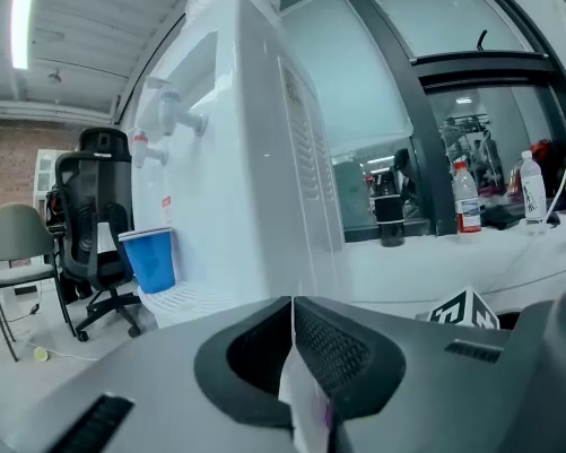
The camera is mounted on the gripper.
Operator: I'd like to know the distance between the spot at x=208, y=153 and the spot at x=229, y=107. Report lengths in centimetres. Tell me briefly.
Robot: Going straight from the spot at x=208, y=153 to the spot at x=229, y=107 covers 8 cm.
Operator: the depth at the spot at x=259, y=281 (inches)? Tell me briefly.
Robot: Seen from the camera, the spot at x=259, y=281 lies at a depth of 5 in.
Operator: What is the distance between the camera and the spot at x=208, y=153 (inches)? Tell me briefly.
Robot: The range from the camera to the spot at x=208, y=153 is 7 in.
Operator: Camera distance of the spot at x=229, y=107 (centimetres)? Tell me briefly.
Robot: The distance between the lens and the spot at x=229, y=107 is 11 cm.
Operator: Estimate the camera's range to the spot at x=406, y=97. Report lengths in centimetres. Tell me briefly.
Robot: The camera is separated from the spot at x=406, y=97 by 46 cm.
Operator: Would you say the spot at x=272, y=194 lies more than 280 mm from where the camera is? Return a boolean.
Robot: False
